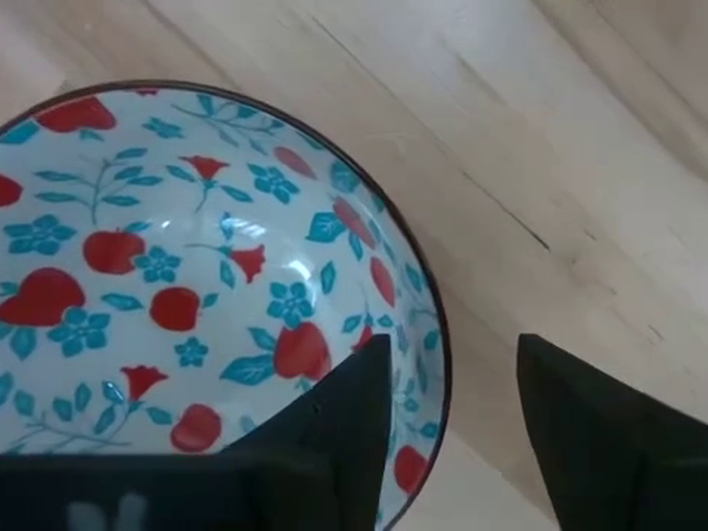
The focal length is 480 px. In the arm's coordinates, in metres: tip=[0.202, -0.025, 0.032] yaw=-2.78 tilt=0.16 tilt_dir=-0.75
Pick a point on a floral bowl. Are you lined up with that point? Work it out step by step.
Floral bowl: at (179, 257)
Spot straight below the gripper: (455, 349)
Offset right in the picture ~ -0.082 m
Offset up in the picture ~ 0.014 m
Picture right, in the arm's axes = (cos(yaw), sin(yaw)) = (cos(-2.78), sin(-2.78)) = (-0.935, -0.354)
Picture up, in the arm's axes = (-sin(yaw), cos(yaw)) = (0.354, -0.935)
Move = offset right * picture right + offset up * picture up = -0.082 * (-0.935, -0.354) + 0.014 * (0.354, -0.935) = (0.082, 0.016) m
Target = tip + move = (0.202, -0.025) + (0.082, 0.016) = (0.284, -0.009) m
Length of the move = sqrt(0.082**2 + 0.016**2) = 0.084 m
Lined up (within 0.02 m)? 0.084 >= 0.02, so no
